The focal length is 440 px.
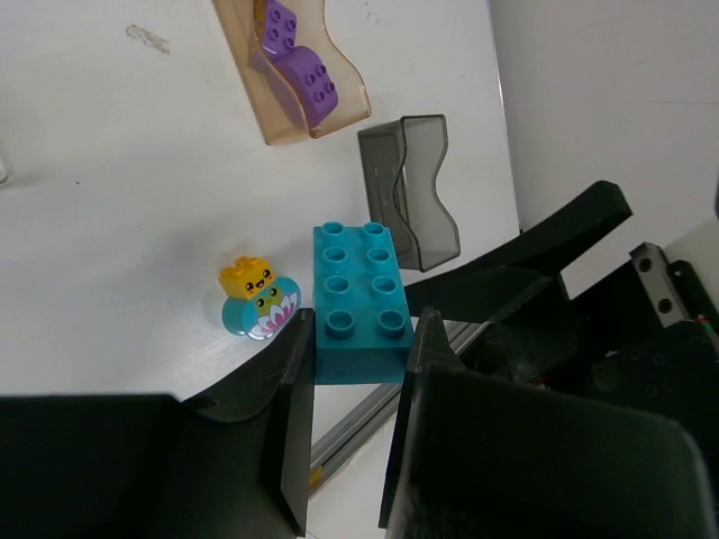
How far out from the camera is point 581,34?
0.664 metres

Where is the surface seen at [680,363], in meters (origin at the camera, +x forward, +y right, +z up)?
(0.156, 0.114, -0.032)

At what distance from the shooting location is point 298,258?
0.423m

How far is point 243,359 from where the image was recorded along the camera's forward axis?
1.261ft

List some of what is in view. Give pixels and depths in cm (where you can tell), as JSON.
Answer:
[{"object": "orange-tan bin", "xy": [264, 108], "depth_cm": 37.4}, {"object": "teal brick", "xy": [360, 286], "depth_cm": 15.2}, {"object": "dark grey bin", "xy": [410, 191]}]

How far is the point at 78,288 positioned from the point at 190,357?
98mm

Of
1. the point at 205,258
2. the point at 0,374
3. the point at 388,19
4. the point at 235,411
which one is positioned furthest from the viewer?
the point at 388,19

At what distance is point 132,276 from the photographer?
12.37 inches

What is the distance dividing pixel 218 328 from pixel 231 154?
0.478 feet

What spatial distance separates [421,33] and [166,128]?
371 mm

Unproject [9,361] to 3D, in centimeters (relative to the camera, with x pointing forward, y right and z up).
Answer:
(26.5, -21.2, -5.3)

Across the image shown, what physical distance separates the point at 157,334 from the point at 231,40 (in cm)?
24.4

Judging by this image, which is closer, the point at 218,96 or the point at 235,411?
the point at 235,411

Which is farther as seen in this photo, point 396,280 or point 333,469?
point 333,469

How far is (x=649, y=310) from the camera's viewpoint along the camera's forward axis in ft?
0.595

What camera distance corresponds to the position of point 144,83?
31.5 centimetres

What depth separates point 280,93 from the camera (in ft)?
1.143

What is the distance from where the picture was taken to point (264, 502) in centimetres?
7.2
